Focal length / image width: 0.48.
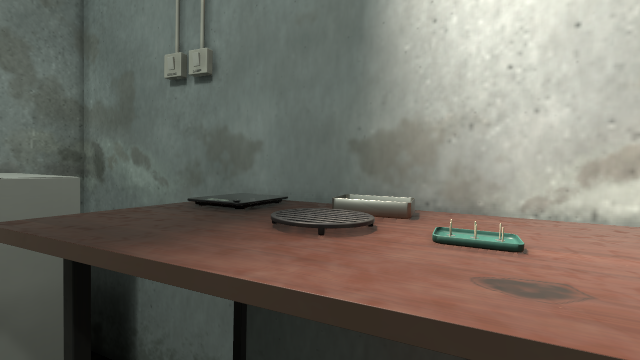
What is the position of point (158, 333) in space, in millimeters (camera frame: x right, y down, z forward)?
(-632, 601, 1236)

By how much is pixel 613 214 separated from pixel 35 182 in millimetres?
1448

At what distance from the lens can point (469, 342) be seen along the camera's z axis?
20.4 cm

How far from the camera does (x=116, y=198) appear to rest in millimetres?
1322

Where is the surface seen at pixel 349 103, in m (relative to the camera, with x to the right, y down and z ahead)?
(0.083, -0.215, 0.889)

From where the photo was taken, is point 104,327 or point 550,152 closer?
point 550,152

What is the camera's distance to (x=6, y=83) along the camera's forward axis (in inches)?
45.76

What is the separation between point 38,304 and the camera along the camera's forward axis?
36.31 inches

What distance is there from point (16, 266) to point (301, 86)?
94.4cm

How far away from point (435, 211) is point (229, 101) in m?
0.739

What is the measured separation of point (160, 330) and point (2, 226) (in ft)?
3.061

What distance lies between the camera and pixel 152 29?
121.0 centimetres

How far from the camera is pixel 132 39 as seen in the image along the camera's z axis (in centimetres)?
125.8

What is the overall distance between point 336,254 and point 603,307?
233mm

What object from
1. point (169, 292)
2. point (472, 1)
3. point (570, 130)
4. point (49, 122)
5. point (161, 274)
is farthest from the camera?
point (49, 122)

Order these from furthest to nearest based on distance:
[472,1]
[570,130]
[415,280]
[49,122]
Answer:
[49,122] → [472,1] → [570,130] → [415,280]

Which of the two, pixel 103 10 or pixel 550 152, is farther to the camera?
pixel 103 10

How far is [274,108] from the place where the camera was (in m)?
0.992

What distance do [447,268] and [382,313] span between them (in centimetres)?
13.0

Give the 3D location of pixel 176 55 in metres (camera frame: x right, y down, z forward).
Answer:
(-0.509, -0.441, 1.120)

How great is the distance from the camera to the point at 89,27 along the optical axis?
1371mm

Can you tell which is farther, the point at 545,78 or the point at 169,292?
the point at 169,292

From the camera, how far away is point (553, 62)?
692 mm
